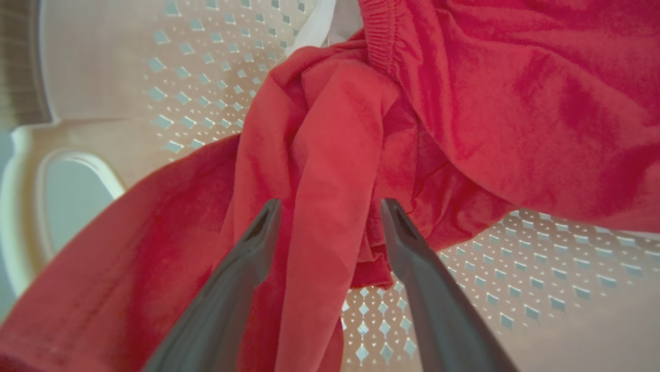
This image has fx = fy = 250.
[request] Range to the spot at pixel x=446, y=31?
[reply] 136 millimeters
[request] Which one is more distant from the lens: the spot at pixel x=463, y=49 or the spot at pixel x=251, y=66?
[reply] The spot at pixel x=251, y=66
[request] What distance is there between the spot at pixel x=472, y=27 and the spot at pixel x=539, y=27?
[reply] 34 millimeters
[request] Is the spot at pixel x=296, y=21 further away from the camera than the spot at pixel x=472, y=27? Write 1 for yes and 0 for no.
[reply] 1
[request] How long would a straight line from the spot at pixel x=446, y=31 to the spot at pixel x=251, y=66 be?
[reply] 131 millimeters
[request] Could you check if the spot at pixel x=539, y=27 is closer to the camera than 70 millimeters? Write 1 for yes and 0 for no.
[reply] 0
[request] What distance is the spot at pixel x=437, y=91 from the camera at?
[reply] 133 millimeters
